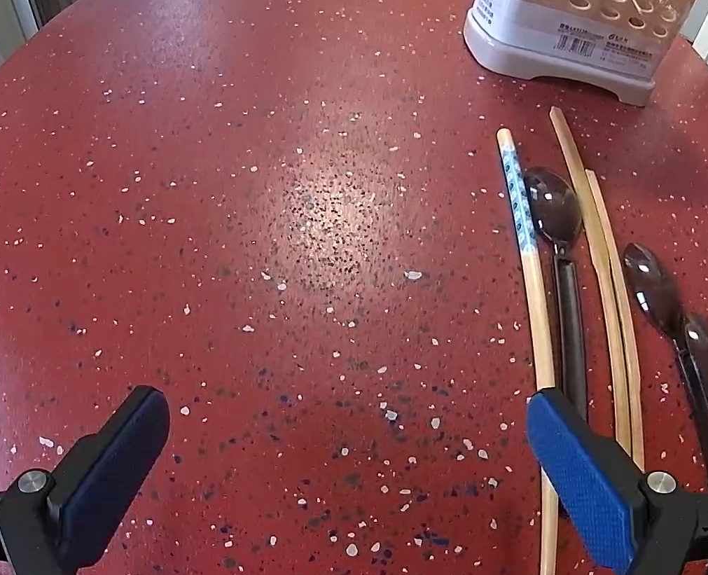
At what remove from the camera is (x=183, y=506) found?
0.389ft

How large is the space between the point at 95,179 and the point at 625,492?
0.236 metres

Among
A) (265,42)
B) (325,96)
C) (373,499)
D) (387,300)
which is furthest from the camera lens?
(265,42)

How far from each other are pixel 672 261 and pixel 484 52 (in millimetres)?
177

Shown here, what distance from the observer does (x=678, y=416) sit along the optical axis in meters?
0.142

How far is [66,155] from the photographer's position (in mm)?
193

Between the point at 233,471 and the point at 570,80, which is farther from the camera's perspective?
the point at 570,80

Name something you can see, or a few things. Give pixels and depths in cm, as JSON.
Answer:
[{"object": "patterned chopstick", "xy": [517, 198], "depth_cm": 18.6}, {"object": "red speckled table", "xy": [272, 178], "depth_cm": 18.9}]

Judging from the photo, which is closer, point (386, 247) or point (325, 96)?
point (386, 247)

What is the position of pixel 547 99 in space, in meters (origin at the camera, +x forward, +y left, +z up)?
(0.244, -0.128, 0.122)

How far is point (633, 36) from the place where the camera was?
212mm

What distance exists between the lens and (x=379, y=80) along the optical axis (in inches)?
9.25

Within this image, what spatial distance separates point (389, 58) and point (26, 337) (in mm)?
257

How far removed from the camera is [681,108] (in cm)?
27.4

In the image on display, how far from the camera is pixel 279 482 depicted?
0.413 feet

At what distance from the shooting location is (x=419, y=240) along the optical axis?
17.7 centimetres

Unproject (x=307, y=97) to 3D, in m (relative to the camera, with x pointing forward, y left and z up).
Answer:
(0.222, 0.026, 0.105)

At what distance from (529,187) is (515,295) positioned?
0.062 meters
